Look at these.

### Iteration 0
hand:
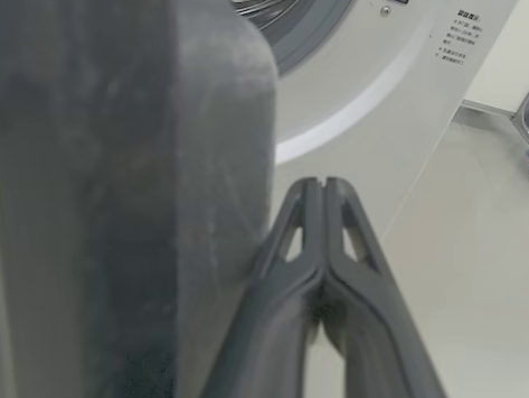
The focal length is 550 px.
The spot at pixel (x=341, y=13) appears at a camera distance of 426 mm.

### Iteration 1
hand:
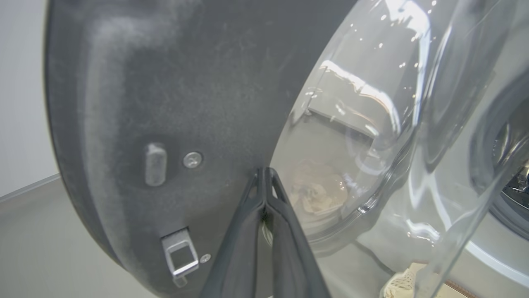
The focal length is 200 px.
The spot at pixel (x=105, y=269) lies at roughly 476 mm from the camera.

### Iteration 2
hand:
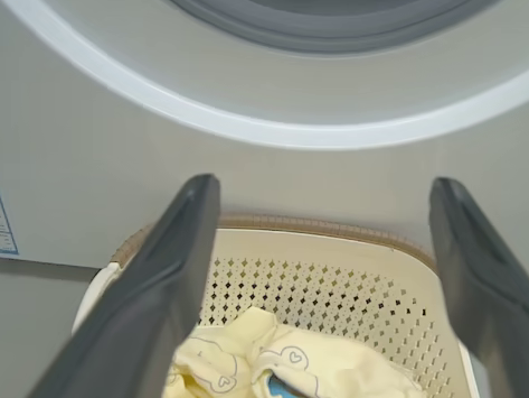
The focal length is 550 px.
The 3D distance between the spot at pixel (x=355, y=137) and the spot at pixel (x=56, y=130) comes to 228 mm.
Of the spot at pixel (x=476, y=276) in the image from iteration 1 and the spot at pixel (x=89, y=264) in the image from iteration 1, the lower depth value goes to the spot at pixel (x=476, y=276) in the image from iteration 1.
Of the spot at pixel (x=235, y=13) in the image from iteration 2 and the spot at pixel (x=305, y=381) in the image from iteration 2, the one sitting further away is the spot at pixel (x=305, y=381) in the image from iteration 2.
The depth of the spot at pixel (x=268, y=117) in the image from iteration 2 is 427 mm.
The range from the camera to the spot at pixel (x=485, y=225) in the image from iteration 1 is 352 mm.
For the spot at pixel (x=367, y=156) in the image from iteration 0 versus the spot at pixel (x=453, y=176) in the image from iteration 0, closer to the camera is the spot at pixel (x=367, y=156) in the image from iteration 0.
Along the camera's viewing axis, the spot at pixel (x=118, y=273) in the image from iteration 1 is 475 mm out.
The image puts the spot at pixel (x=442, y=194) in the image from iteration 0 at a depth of 1066 mm.
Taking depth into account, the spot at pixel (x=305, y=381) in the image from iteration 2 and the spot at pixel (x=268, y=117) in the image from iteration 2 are 199 mm apart.
